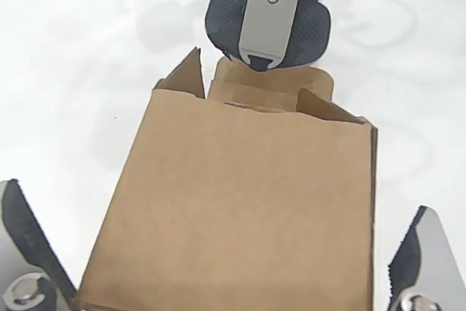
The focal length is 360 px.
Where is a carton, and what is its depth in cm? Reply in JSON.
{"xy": [254, 166], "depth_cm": 11.3}
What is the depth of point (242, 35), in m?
0.152
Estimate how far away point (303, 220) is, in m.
0.106
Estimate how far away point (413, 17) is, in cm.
28.1
